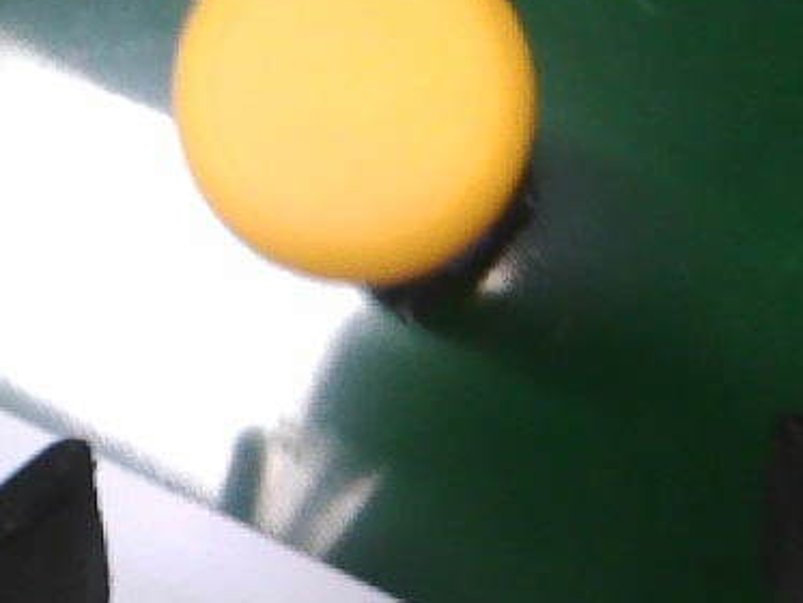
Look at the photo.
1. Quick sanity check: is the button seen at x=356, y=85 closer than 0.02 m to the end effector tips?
no
